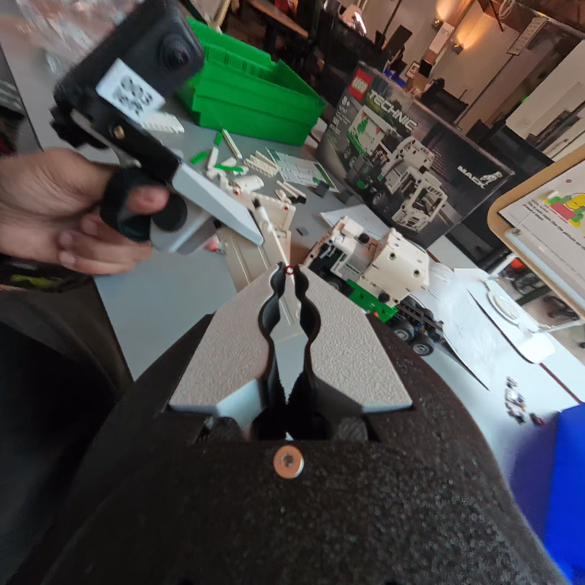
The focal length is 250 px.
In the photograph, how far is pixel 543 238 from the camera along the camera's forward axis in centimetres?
41.6

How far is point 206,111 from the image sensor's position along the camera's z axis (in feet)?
1.433

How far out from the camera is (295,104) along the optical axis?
50.6 cm

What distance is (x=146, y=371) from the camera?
0.241 ft

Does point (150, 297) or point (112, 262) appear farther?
point (150, 297)

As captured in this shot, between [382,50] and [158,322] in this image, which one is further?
[382,50]

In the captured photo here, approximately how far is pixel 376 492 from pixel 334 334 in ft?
0.153

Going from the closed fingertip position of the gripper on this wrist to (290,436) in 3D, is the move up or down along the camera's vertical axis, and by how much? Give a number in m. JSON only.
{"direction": "down", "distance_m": 0.130}

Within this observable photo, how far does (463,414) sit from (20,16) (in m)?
0.811

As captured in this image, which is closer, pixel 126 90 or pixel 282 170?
pixel 126 90

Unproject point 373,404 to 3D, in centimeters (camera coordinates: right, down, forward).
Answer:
(2.1, 2.9, 6.4)

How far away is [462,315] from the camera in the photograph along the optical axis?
0.424 metres

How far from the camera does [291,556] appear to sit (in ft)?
0.126

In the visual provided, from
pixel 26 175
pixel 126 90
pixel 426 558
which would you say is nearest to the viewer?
pixel 426 558

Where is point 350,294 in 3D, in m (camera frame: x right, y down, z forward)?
(0.075, 0.002, 0.313)

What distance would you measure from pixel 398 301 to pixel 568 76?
8.053 meters

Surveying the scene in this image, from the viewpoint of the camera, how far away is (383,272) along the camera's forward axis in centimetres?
27.8

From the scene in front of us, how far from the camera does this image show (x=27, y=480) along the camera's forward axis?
0.544 ft

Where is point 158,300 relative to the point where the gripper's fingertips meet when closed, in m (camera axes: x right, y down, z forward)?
(-0.124, 0.023, 0.078)

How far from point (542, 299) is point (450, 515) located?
4.276 m

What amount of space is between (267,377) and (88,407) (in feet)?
0.877

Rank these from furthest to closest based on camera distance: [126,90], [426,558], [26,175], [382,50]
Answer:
[382,50] > [126,90] > [26,175] > [426,558]

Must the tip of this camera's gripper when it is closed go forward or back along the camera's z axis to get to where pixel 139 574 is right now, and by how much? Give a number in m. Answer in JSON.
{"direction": "back", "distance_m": 0.115}

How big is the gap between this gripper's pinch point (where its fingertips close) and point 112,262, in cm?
14.3

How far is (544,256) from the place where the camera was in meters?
0.399

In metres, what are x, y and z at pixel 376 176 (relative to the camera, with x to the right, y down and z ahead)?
(0.181, -0.250, 0.529)

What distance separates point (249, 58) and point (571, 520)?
921 millimetres
